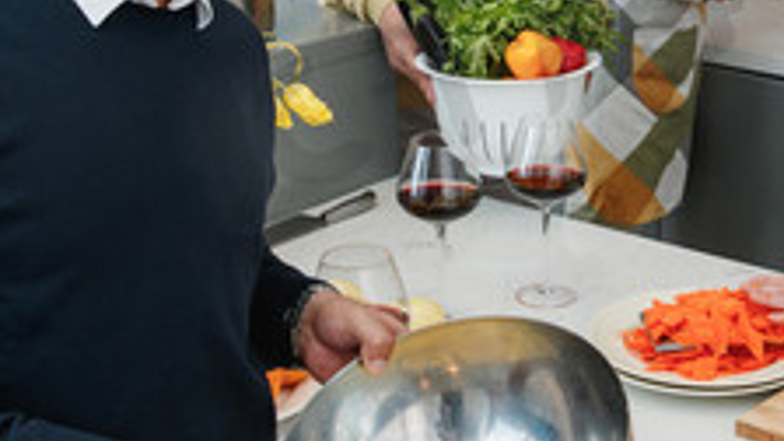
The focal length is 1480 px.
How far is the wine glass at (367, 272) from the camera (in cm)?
135.9
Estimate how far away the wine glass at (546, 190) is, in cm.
165.2
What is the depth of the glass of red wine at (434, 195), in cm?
164.8
